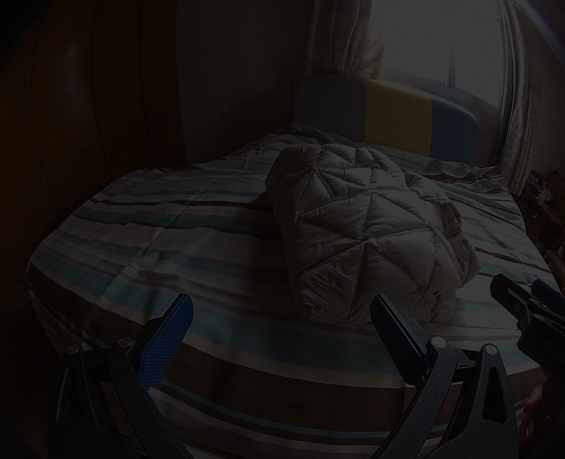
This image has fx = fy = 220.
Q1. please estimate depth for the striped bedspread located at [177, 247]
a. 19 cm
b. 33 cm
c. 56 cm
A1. b

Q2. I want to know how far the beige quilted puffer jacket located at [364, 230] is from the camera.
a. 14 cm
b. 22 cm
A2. b

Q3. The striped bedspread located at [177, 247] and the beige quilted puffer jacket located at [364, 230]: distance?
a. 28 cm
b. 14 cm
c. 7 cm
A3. a

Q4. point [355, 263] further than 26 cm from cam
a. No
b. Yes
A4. a

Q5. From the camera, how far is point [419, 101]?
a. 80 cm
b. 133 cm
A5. a

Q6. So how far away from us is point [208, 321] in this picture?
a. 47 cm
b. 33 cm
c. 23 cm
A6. c

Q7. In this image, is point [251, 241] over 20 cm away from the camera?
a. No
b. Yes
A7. b

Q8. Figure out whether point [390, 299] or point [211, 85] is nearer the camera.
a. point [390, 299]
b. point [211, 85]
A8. a

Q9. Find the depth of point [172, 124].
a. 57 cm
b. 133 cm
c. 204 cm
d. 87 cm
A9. b

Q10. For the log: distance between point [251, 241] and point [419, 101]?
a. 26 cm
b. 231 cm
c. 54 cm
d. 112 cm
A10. d

